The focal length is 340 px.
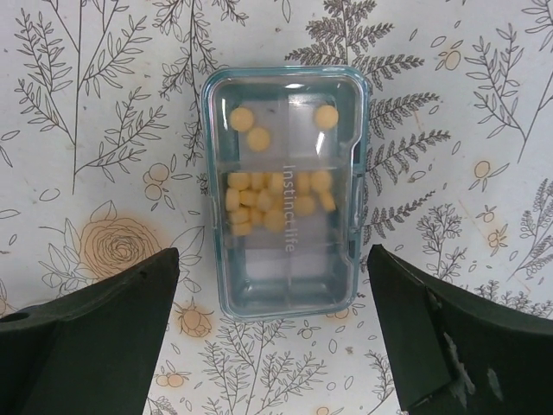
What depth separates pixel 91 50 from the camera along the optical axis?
0.142 m

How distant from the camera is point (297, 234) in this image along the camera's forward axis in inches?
6.67

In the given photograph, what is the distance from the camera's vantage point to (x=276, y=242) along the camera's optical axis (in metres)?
0.171

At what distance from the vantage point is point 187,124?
0.154 m

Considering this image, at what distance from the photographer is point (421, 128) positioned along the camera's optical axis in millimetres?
161

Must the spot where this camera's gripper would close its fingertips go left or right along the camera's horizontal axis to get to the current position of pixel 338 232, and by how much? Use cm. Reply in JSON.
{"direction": "right", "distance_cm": 3.2}

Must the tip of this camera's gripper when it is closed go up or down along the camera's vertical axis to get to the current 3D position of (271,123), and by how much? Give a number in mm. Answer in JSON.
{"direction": "up", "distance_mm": 58}

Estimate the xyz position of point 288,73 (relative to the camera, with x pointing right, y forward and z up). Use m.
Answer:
(0.005, 0.139, 0.057)

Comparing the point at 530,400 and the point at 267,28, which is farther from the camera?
the point at 267,28

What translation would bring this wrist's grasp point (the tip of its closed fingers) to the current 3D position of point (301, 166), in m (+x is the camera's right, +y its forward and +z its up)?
(0.013, 0.010, 0.040)

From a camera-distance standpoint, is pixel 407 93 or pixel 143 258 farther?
pixel 143 258

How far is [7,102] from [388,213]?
184 millimetres

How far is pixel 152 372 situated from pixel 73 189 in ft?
0.316

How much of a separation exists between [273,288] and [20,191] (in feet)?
0.435

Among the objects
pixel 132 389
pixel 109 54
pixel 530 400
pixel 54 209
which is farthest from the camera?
pixel 54 209

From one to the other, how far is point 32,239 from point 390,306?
172mm

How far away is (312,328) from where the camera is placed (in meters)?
0.197

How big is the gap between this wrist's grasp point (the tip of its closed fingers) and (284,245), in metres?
0.024

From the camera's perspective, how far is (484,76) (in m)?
0.154

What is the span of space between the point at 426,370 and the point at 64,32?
18.1cm

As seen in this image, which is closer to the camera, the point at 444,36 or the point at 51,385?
the point at 51,385

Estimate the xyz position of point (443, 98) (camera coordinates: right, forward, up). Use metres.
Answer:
(0.078, 0.157, 0.053)

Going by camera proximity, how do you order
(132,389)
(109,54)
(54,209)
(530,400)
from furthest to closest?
(54,209)
(109,54)
(132,389)
(530,400)

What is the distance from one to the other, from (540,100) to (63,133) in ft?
0.732

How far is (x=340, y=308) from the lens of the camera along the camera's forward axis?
0.173 metres

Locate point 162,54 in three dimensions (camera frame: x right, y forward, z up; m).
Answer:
(-0.049, 0.144, 0.067)

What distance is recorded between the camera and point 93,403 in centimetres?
8.1
